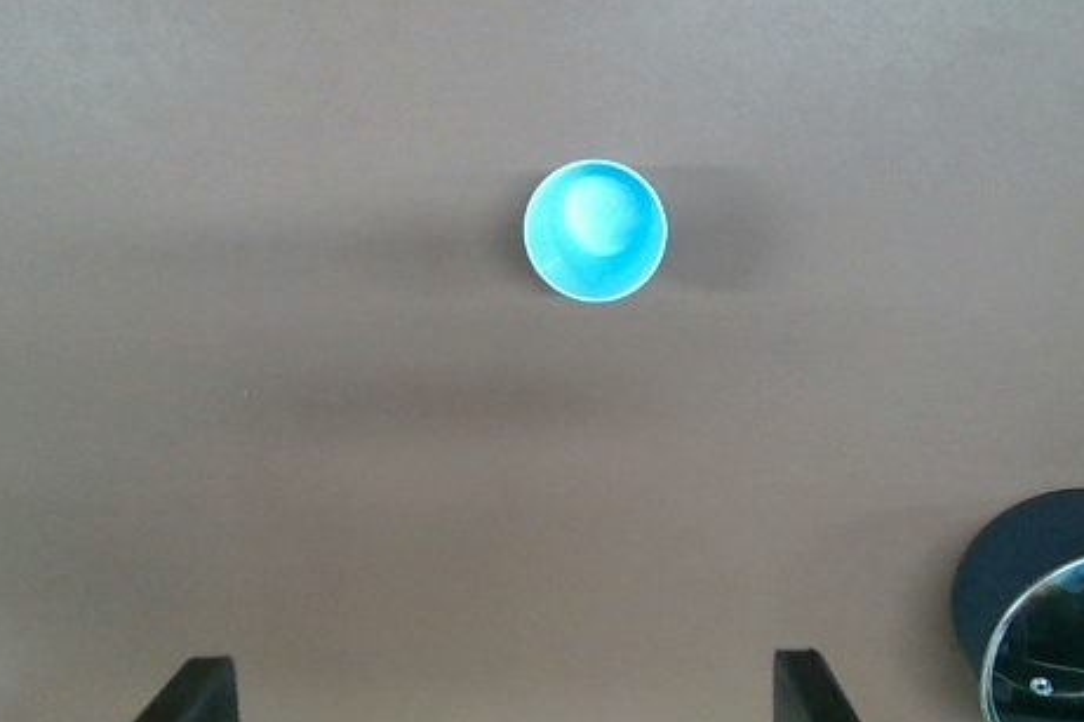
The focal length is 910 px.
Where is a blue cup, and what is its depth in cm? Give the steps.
Location: (593, 222)
Opposite edges: (523, 231), (666, 231)
Span in the image = 666 - 523 = 143 px
True span ≈ 8.2 cm
Depth = focal length × true span / span in the image = 910 × 8.2 / 143 = 52.2 cm
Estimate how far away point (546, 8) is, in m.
0.531
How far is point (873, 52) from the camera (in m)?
0.515
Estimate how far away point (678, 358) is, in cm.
57.9
